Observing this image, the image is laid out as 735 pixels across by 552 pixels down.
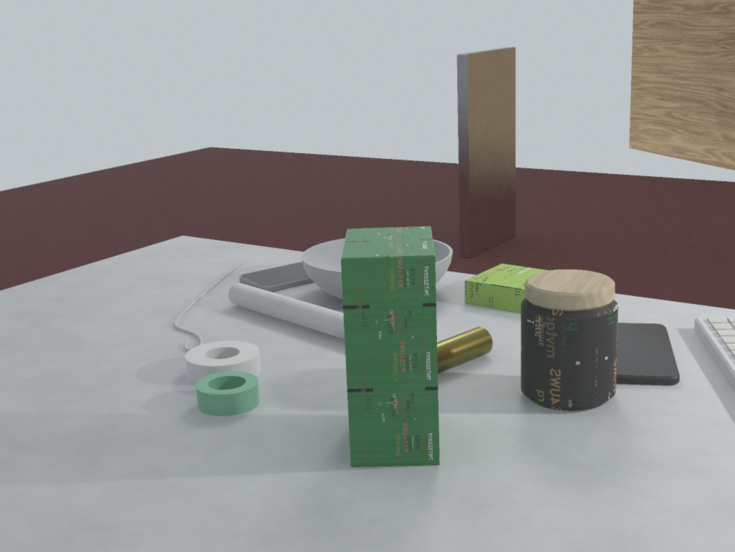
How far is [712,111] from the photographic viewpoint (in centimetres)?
567.1

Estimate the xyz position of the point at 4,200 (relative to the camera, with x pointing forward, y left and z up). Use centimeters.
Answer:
(555.5, 199.4, 41.2)

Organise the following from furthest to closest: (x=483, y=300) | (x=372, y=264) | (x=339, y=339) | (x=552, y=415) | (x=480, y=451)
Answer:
(x=483, y=300) → (x=339, y=339) → (x=552, y=415) → (x=480, y=451) → (x=372, y=264)

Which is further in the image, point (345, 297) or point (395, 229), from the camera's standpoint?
point (395, 229)

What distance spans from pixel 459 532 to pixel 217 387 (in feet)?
0.994

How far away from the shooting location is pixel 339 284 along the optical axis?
3.531 feet

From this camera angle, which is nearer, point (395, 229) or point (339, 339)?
point (395, 229)

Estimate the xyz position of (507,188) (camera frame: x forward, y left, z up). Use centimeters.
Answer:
(416.5, -57.8, 35.9)

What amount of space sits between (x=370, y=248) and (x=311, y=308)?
32.5 centimetres

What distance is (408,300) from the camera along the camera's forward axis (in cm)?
69.9

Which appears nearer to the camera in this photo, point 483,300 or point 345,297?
point 345,297

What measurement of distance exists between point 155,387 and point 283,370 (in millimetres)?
116

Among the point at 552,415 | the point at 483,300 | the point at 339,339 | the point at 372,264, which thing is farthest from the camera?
the point at 483,300

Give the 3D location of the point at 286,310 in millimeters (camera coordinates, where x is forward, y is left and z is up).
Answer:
(1052, 84, -35)

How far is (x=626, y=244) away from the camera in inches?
161.09

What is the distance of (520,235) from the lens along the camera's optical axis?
14.130 feet

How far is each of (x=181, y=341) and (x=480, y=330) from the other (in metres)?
0.306

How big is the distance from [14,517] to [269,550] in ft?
0.610

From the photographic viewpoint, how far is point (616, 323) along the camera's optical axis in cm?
81.2

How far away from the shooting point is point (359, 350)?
2.329ft

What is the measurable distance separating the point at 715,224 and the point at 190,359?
3.832m

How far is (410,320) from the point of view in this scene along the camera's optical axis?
703mm

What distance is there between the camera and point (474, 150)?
3885 millimetres
